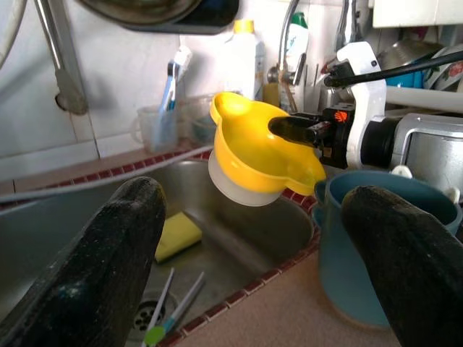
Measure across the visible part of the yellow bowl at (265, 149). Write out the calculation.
True size: about 11.4 cm
Edges: (215, 133), (322, 167)
Size in pixels = sqrt((322 - 215)^2 + (167 - 133)^2) = 112 px
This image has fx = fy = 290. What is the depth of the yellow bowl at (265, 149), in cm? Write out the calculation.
Depth = focal length * true size / size in pixels = 290 * 11.4 / 112 = 29.5 cm
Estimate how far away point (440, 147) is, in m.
0.224
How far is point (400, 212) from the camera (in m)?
0.077
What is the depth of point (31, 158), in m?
0.470
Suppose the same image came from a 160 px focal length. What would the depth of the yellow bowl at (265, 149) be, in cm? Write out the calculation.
Depth = focal length * true size / size in pixels = 160 * 11.4 / 112 = 16.3 cm
